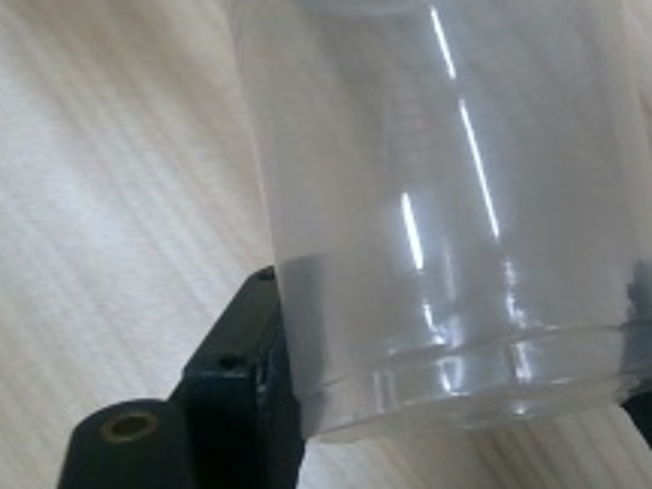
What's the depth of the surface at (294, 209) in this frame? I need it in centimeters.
It's about 8.7 centimeters away.

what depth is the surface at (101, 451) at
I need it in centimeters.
6.6 centimeters from the camera.

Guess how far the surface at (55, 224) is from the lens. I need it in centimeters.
Its depth is about 16.5 centimeters.

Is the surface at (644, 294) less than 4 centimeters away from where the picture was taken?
no

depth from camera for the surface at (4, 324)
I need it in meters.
That's 0.164 meters.

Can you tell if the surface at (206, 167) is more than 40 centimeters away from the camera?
no

